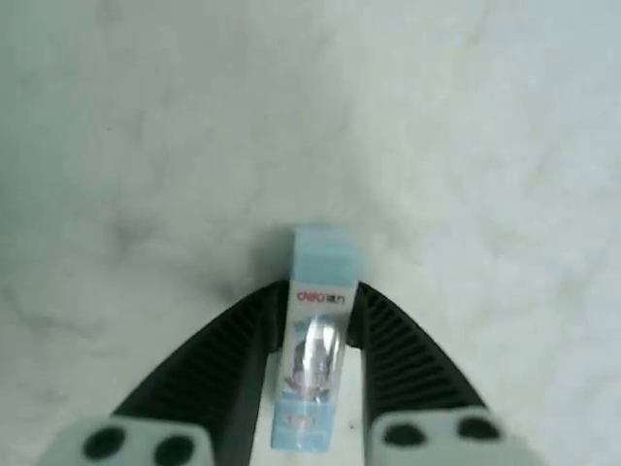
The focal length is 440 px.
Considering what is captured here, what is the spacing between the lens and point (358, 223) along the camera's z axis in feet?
0.420

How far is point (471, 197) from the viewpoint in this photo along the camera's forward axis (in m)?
0.127

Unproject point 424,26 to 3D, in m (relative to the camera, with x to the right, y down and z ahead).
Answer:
(0.027, -0.054, 0.114)

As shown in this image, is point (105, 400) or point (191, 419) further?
point (105, 400)

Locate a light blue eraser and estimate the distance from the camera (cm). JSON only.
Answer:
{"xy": [312, 354], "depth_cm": 11.8}

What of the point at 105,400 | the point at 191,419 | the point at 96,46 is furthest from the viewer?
the point at 105,400

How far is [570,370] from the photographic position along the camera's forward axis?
14.4 centimetres

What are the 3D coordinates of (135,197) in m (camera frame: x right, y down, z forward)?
(-0.052, -0.010, 0.123)

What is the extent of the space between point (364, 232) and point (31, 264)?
9.7 cm

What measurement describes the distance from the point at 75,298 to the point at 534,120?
14.1 centimetres

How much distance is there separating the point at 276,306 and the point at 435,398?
5.0cm

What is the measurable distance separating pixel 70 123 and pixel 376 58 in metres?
0.083

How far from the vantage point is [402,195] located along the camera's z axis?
12.6 centimetres

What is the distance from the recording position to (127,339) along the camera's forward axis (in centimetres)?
13.5

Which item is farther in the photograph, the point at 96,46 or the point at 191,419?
the point at 96,46

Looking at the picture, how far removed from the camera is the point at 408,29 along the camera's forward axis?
11.4 centimetres

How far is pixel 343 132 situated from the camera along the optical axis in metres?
0.120

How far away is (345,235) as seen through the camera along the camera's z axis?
128 mm
